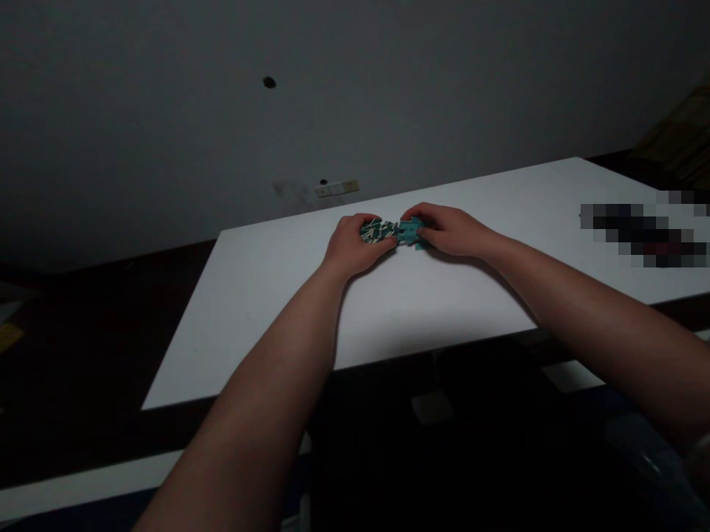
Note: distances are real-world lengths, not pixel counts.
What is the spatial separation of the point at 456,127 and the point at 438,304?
4.471ft

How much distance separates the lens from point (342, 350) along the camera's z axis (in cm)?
31.3

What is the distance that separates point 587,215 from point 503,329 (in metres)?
0.310

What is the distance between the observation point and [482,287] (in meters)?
0.316

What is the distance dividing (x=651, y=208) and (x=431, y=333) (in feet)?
1.303

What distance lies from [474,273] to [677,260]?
26.3cm

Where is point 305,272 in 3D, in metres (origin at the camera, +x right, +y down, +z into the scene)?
(-0.081, 0.014, 0.407)

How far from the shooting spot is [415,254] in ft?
1.271

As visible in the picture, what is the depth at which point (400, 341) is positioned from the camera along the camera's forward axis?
297 millimetres

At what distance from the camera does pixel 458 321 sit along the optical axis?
29.2 cm

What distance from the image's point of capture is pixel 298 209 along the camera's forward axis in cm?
137.0

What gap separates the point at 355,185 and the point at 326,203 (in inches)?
8.39

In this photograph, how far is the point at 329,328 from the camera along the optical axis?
0.994ft

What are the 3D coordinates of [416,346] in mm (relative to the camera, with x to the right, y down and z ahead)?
(81, 138, 291)

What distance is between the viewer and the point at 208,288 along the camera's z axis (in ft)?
1.497

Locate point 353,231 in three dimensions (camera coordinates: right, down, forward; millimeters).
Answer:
(0, -71, 354)

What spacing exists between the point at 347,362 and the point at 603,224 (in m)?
0.490

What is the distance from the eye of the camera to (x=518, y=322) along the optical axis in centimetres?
27.1
